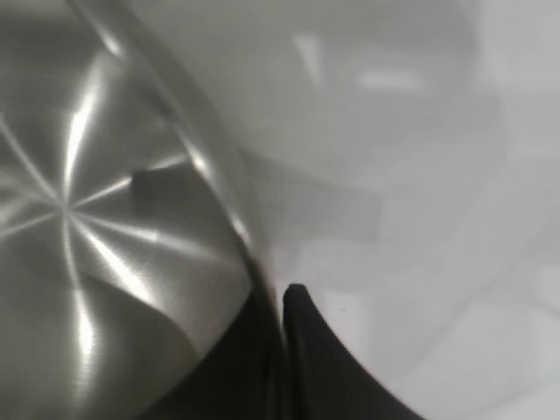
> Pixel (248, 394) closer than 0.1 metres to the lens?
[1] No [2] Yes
2
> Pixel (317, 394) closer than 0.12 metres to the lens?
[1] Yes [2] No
1
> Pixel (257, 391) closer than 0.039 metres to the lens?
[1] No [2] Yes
1
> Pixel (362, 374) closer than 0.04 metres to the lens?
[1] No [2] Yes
1
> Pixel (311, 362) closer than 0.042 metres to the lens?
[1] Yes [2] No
2
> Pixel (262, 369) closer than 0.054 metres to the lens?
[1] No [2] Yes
1
